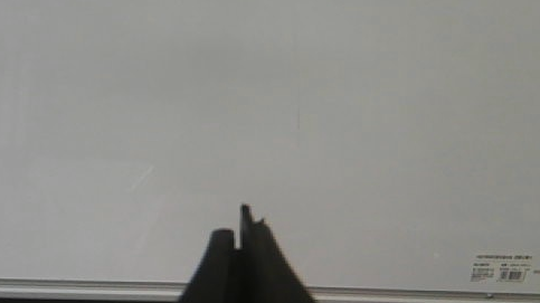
The length of the sticker located at (491, 266) is about 0.047 metres.
